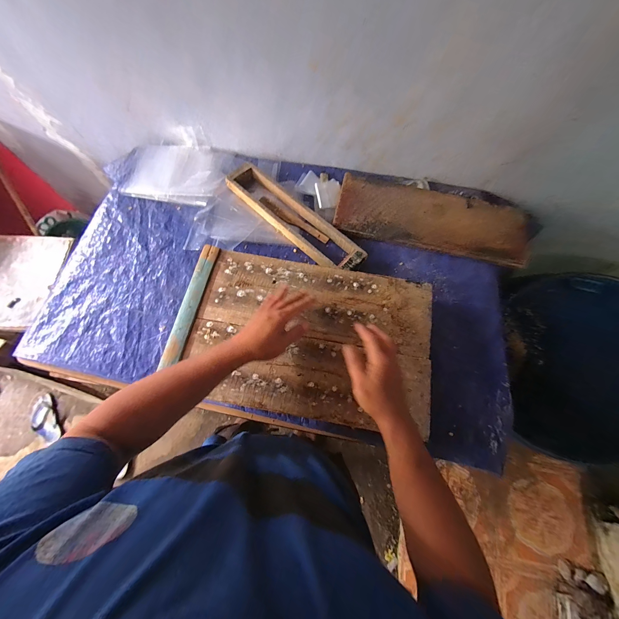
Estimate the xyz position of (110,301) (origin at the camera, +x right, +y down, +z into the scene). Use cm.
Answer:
(-46.5, -1.9, 61.8)

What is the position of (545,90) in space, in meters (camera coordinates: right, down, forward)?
(0.484, -0.449, 0.542)

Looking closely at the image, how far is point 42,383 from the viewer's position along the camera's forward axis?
53.48 inches

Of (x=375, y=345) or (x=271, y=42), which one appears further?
(x=271, y=42)

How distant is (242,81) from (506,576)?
1.92m

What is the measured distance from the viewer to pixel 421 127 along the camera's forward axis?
65.7cm

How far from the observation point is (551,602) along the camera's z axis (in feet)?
3.31

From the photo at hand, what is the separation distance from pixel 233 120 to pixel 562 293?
56.63 inches

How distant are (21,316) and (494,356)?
4.020 ft

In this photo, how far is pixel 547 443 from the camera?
1.11m

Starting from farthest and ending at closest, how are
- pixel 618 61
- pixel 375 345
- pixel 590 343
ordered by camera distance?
pixel 590 343 → pixel 618 61 → pixel 375 345

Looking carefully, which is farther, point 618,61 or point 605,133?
point 605,133

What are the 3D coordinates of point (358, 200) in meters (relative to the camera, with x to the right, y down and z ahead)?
(0.129, -0.287, 0.698)

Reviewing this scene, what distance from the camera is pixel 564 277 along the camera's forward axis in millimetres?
752

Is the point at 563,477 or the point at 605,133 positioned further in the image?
the point at 563,477

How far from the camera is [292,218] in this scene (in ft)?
2.31

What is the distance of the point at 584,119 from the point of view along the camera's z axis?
578mm

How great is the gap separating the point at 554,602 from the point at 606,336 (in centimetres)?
103.2

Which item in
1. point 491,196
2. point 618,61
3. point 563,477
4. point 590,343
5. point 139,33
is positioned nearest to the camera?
point 618,61

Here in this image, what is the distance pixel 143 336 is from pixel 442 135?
2.826 feet

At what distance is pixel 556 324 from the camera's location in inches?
45.48

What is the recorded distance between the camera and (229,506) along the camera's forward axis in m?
0.25

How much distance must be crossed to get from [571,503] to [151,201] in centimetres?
197.3
